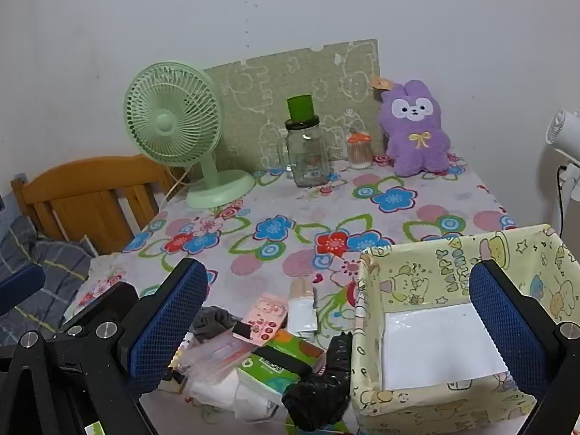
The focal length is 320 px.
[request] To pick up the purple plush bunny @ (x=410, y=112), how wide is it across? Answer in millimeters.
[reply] 118 mm
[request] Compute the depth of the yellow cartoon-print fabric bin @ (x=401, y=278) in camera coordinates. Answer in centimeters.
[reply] 29.4 cm
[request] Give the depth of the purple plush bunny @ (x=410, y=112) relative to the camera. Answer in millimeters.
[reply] 652 mm
